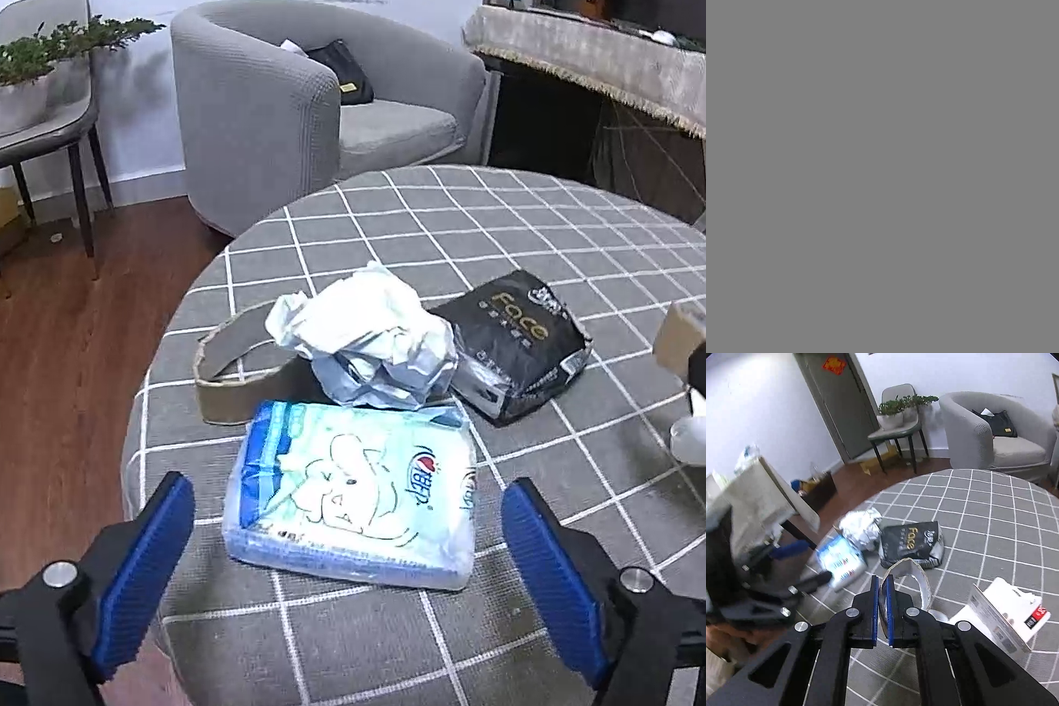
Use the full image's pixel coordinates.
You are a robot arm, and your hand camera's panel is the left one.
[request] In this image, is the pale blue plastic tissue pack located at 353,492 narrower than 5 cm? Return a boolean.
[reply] False
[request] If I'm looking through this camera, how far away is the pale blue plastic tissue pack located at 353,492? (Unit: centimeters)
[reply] About 13.1 cm
